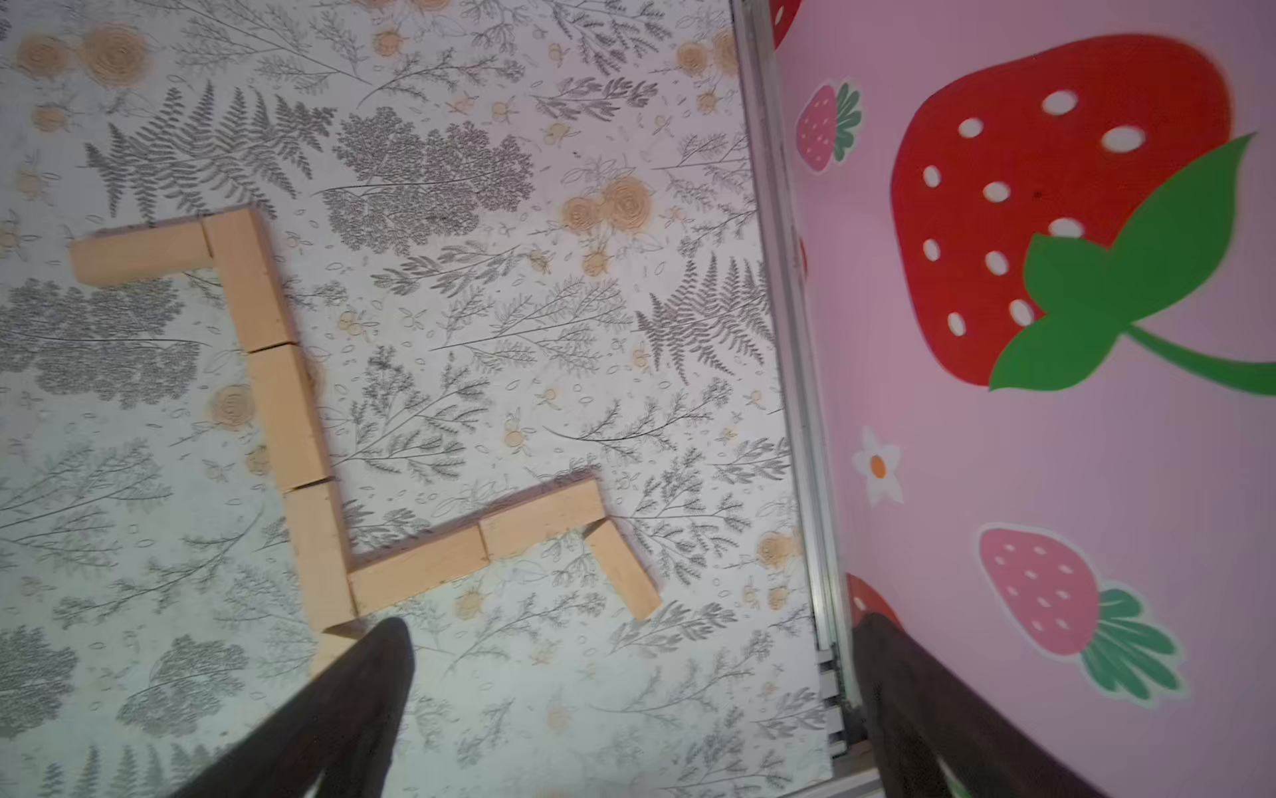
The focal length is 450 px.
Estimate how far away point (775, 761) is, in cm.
38.0
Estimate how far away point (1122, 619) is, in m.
0.225
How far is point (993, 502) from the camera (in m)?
0.285
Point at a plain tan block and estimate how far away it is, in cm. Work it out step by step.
Location: (276, 367)
Edge pixels: (272, 349), (305, 484)
Apparent span = √((305 - 272)² + (484 - 349)²) = 139 px
Real span ≈ 9.0 cm
Distance = focal length × real span / apparent span = 450 × 9.0 / 139 = 29.1 cm
